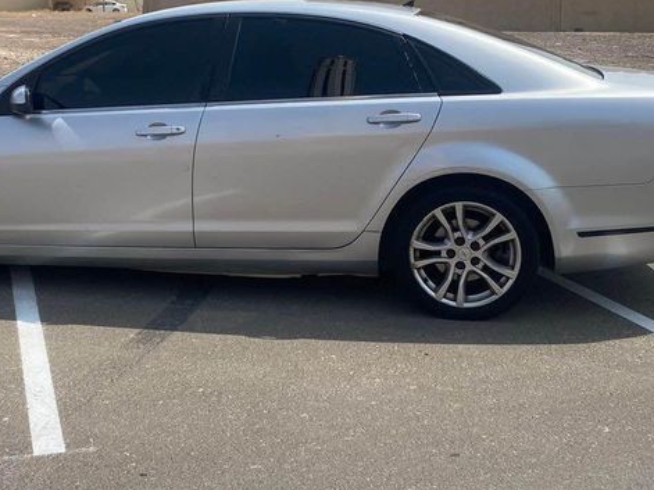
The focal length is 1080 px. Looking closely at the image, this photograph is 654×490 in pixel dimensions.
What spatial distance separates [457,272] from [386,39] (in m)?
1.23

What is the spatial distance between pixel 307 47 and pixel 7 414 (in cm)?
242

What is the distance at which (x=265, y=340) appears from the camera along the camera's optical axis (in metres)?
5.06

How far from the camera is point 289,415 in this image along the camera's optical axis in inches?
165

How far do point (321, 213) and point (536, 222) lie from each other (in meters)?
1.05

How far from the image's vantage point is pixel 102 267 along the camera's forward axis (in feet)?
19.5

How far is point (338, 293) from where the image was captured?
582 centimetres

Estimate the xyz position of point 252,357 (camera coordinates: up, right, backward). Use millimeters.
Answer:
(-502, -337, -4828)

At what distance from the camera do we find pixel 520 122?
17.1ft

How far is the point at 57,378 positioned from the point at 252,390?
2.76 feet

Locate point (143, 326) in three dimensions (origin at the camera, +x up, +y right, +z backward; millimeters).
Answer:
(-398, -894, -5228)

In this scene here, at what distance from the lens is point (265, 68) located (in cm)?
547

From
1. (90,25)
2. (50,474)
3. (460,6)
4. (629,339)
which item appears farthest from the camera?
(90,25)

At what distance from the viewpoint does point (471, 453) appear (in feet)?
12.8

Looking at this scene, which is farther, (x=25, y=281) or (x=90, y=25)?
(x=90, y=25)

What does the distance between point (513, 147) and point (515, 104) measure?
8.5 inches

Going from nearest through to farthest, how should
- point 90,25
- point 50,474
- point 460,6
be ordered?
point 50,474
point 460,6
point 90,25

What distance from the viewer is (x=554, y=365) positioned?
15.8ft

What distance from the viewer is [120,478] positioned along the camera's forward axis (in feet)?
11.9

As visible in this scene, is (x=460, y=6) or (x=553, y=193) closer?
(x=553, y=193)

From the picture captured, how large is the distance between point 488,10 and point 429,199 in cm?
3542

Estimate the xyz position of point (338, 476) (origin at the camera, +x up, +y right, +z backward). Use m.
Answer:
(-0.78, 0.04, -3.68)
